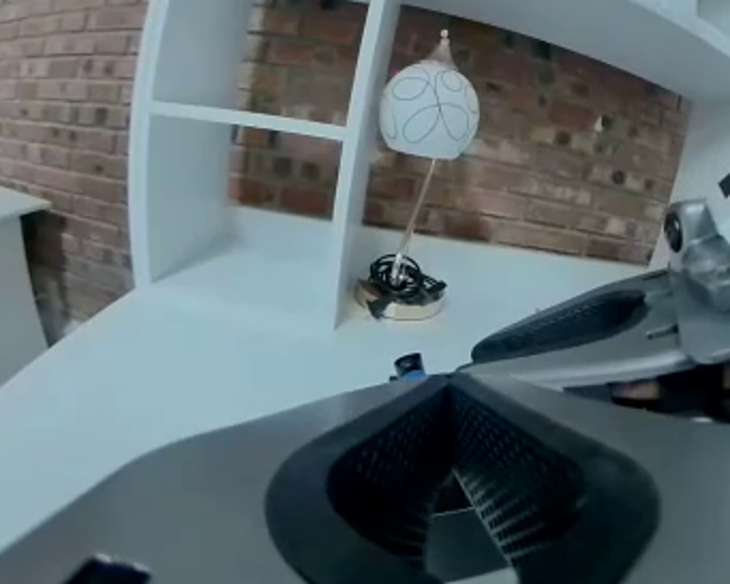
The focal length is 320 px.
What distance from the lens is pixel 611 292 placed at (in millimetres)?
129

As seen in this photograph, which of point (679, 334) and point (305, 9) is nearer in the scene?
point (679, 334)

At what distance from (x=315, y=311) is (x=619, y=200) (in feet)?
2.337

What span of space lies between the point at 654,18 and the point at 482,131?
0.381 metres

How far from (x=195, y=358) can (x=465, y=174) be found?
56.2 cm

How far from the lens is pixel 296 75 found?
56.1 centimetres

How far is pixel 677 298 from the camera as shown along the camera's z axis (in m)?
0.085

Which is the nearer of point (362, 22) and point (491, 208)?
point (362, 22)

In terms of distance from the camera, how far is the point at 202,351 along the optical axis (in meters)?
0.371

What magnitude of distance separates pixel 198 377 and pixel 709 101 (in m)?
1.001

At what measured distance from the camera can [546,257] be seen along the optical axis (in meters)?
0.600

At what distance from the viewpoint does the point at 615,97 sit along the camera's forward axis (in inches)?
18.95

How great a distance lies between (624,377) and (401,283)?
1.430ft

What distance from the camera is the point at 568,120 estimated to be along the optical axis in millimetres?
527

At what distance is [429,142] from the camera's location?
34.2cm

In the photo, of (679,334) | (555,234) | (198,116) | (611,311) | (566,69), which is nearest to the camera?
(679,334)

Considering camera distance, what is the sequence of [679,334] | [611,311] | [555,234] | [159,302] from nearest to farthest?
[679,334]
[611,311]
[159,302]
[555,234]

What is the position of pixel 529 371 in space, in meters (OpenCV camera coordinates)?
(0.059, 0.032, 0.111)

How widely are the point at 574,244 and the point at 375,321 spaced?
528 millimetres

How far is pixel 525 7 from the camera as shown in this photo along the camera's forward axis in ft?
1.044

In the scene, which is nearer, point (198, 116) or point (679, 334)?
point (679, 334)

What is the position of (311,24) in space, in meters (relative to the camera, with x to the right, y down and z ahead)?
(-0.134, -0.511, 0.509)

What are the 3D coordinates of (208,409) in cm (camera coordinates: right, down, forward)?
(-14.7, 11.3, 30.6)
